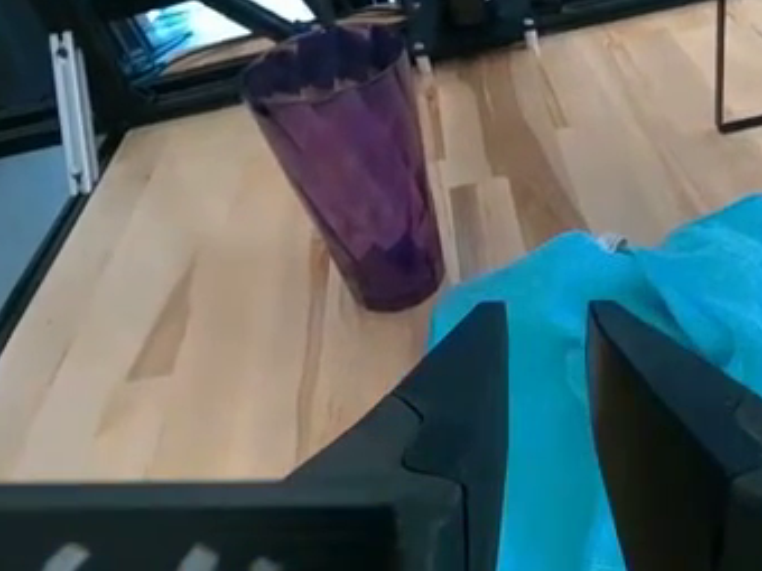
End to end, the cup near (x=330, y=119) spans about 16.7 cm.
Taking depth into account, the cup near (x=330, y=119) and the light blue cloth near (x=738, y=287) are 21.7 cm apart.
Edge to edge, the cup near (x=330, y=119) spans 7.0 cm.
